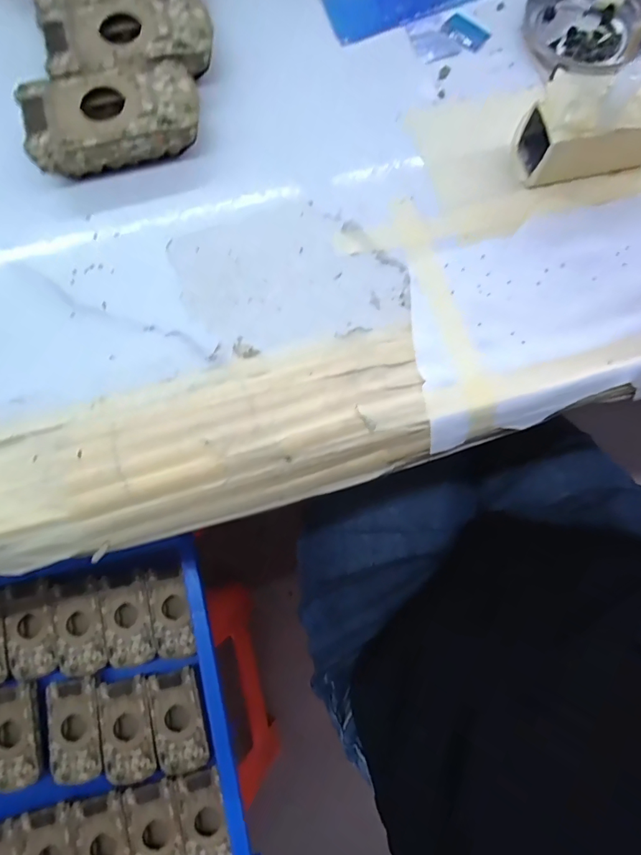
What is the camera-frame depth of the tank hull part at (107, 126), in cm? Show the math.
Edge pixels: (25, 135), (200, 107)
Real span parallel to the image plane ≈ 10.3 cm
Span in pixels = √((200 − 25)² + (135 − 107)²) = 177 px
Focal length ≈ 450 px
Distance from the camera = focal length × real span ÷ span in pixels = 450 × 10.3 ÷ 177 = 26.2 cm
